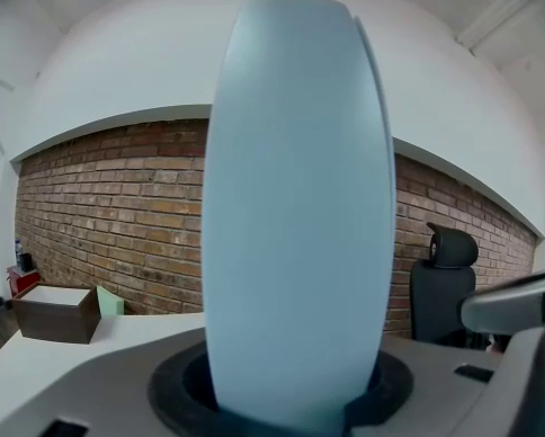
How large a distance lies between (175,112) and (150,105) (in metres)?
0.100

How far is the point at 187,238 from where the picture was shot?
60.8cm

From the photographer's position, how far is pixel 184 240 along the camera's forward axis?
0.607 metres

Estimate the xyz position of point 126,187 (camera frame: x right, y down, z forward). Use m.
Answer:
(-0.638, -0.152, 0.621)

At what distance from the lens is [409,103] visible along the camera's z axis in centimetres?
48.4

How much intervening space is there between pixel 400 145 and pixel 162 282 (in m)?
1.066

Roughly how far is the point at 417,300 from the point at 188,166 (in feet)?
3.042

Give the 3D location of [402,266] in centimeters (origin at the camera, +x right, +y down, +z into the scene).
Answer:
(56.4, 19.5, 60.2)

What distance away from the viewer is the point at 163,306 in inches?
23.13

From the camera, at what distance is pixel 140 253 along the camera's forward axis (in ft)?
1.973

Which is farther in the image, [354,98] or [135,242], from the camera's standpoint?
[135,242]

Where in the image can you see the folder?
(300, 213)

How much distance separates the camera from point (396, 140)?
1.638ft

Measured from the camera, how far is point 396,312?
58.6 cm

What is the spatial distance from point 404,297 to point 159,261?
1074mm

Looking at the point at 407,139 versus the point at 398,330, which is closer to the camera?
the point at 407,139

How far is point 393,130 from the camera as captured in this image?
1.594ft

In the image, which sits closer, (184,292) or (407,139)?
(407,139)
